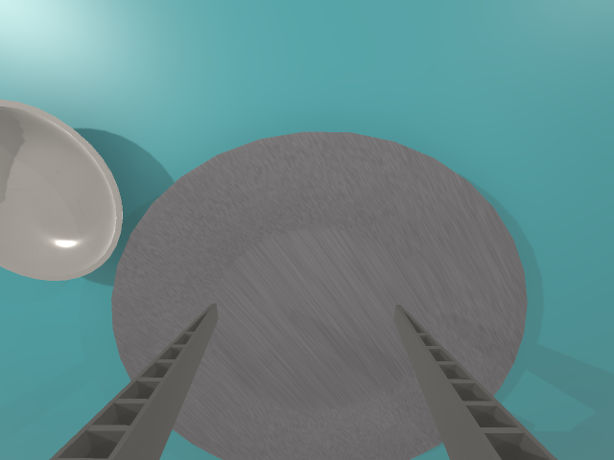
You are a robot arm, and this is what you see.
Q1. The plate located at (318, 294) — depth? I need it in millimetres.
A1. ~182 mm

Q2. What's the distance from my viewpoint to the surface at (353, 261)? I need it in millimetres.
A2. ~174 mm

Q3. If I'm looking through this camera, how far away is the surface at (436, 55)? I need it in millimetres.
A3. ~141 mm

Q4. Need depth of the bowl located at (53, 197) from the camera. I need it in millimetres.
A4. ~160 mm

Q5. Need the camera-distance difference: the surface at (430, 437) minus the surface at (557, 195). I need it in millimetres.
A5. ~42 mm

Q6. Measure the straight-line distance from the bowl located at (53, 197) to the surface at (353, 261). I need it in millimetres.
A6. ~183 mm

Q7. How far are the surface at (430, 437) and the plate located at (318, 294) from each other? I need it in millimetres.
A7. ~145 mm

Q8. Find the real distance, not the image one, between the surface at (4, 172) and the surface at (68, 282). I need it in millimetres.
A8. ~74 mm

